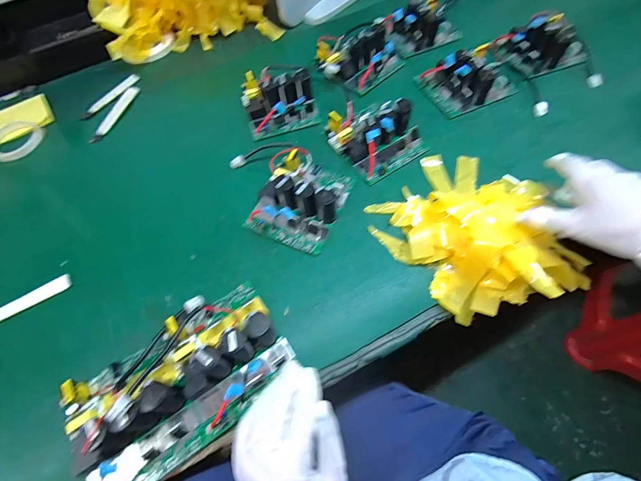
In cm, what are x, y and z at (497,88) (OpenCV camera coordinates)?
(30.9, -26.5, 56.4)

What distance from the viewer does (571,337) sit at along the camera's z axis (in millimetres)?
1027

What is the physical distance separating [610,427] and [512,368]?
268 mm

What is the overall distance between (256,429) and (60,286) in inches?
13.69

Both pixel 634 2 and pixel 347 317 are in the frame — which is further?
pixel 634 2

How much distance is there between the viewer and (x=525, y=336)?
41.68 inches

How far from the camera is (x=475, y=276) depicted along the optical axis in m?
0.39

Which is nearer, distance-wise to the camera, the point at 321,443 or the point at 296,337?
the point at 321,443

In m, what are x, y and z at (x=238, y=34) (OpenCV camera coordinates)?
(-0.183, -0.458, 0.719)

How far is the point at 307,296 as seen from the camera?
0.42m

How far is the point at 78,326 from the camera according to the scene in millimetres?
436

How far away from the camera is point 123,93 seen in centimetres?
62.7

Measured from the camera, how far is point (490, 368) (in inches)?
41.28

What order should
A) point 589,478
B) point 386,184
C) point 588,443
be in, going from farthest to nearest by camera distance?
point 588,443, point 386,184, point 589,478

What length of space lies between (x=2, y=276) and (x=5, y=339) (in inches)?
4.77

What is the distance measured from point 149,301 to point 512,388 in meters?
1.09

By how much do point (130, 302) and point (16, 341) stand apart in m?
0.15

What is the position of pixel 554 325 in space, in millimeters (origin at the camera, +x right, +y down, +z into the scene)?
(759, 275, 1047)

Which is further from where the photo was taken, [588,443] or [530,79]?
[588,443]

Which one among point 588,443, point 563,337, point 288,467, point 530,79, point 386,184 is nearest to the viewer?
point 288,467

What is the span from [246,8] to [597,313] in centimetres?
123.7

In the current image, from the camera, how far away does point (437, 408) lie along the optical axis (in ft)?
1.68

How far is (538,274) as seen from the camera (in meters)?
0.35
